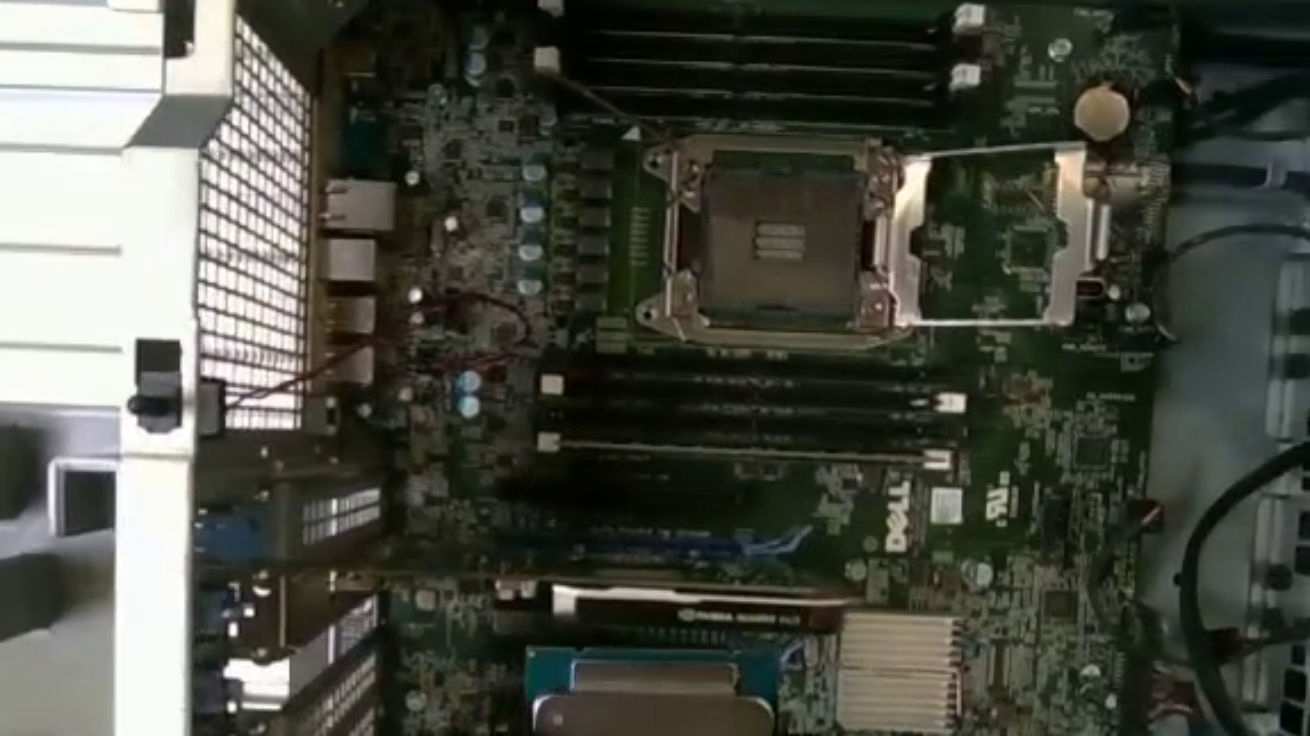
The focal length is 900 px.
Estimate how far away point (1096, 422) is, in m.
0.336
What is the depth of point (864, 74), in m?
0.326
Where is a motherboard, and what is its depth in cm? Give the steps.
Position in the image: (750, 333)
Edges: (339, 394), (1150, 413)
Span in pixels = sqrt((1150 - 339)^2 + (413 - 394)^2) = 811 px
Real span ≈ 30.1 cm
Depth = focal length * real span / span in pixels = 900 * 30.1 / 811 = 33.4 cm
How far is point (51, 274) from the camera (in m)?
0.362
